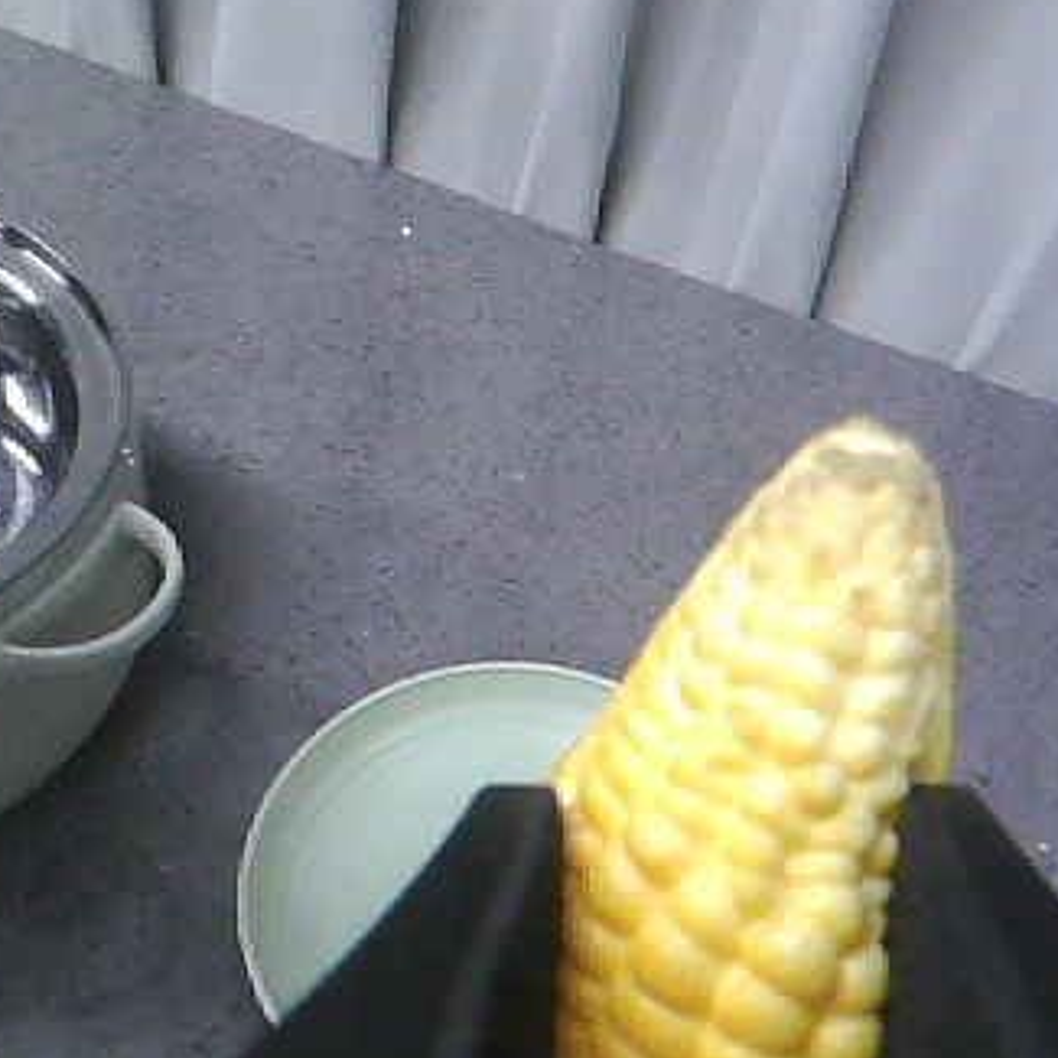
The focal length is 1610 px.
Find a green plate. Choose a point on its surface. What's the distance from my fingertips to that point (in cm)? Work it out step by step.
Where the fingertips would meet: pixel (725, 899), depth ≈ 12.0 cm
Green plate: pixel (375, 789), depth ≈ 60.4 cm
Ahead = object depth − fingertip depth = 60.4 − 12.0 = 48.4 cm
Right of the fingertips ≈ -13.0 cm
Down from the fingertips ≈ 7.9 cm
Distance = √(ahead² + right² + down²) = √(48.4² + (-13.0)² + 7.9²) = 50.7 cm
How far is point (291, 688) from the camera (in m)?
0.64
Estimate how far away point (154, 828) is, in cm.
58.0
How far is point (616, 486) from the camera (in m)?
0.76
